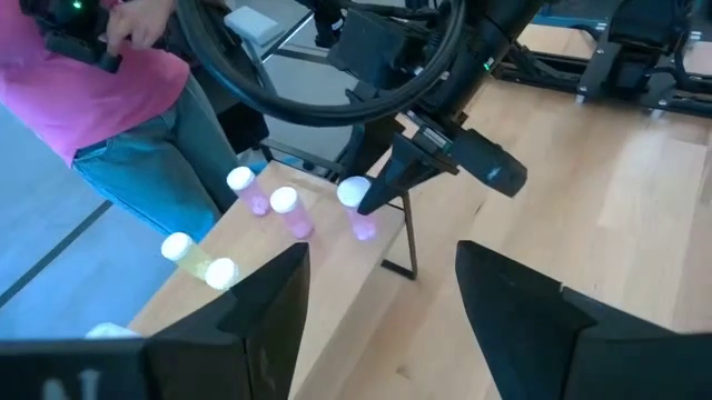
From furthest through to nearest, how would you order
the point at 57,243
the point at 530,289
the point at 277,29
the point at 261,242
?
the point at 57,243 > the point at 277,29 > the point at 261,242 > the point at 530,289

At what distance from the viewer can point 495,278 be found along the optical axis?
0.085 m

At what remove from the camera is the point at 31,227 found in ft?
6.607

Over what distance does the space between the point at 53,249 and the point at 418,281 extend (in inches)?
85.87

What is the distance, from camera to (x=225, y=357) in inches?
2.00

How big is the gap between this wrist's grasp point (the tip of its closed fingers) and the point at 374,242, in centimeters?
25.3

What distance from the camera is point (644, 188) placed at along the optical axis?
489 mm

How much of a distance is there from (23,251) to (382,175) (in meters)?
2.456

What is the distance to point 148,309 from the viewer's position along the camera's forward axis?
37.0 cm

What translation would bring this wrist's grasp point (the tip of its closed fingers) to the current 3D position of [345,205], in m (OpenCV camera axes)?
(-0.017, -0.012, 0.175)

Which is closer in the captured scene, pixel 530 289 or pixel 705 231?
pixel 530 289

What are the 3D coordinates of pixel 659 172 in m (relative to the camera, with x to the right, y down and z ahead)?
(0.428, -0.033, 0.497)

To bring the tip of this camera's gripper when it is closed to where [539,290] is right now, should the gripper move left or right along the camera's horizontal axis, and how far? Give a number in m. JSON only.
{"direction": "right", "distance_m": 0.027}

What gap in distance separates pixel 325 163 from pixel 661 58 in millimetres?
538

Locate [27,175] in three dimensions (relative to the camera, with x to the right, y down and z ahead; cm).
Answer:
(-213.3, -14.0, 232.2)

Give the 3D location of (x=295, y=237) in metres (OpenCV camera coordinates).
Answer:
(-0.062, 0.043, 0.385)

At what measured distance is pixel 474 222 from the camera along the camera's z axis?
51.5cm

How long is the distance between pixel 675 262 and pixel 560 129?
0.818 ft

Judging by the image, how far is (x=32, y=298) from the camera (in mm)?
1713

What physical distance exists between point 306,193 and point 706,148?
564 mm

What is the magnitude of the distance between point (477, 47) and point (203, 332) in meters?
0.236

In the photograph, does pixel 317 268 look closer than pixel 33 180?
Yes

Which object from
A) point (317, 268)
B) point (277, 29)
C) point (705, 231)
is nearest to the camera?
point (317, 268)

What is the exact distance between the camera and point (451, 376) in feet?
1.332

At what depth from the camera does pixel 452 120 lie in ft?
0.802

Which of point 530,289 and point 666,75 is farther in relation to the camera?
point 666,75

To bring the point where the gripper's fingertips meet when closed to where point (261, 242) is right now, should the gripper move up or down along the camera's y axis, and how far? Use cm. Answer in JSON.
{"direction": "down", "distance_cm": 3.2}
